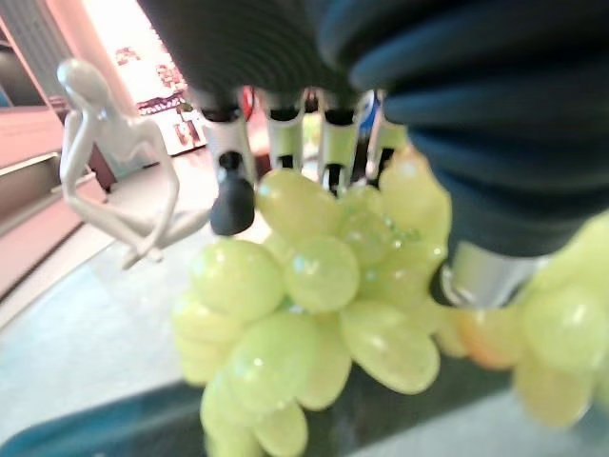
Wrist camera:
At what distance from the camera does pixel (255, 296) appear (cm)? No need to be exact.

It's 10cm away.

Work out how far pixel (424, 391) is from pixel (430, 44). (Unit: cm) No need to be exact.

It's about 14cm.

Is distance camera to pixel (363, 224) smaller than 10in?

yes

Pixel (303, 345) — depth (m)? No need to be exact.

0.11m.

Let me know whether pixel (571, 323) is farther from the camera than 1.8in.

yes

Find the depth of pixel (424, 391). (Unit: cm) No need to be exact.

Depth: 14cm.

